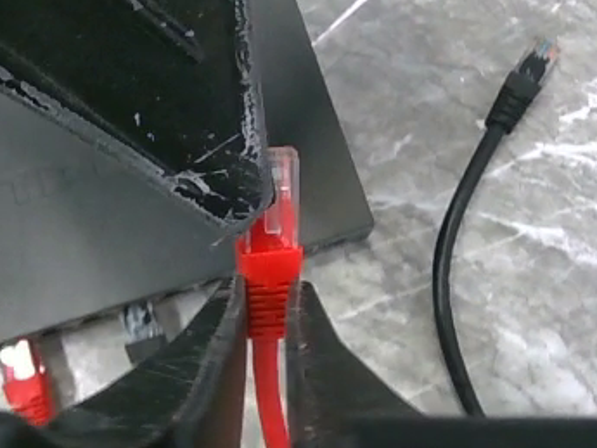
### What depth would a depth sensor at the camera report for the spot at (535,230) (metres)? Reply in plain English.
Its depth is about 0.254 m.

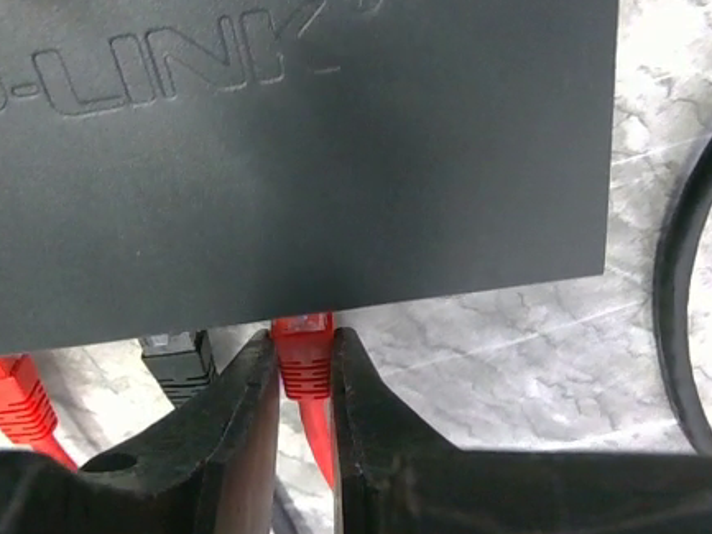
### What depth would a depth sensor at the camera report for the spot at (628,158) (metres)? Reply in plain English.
Its depth is about 0.132 m.

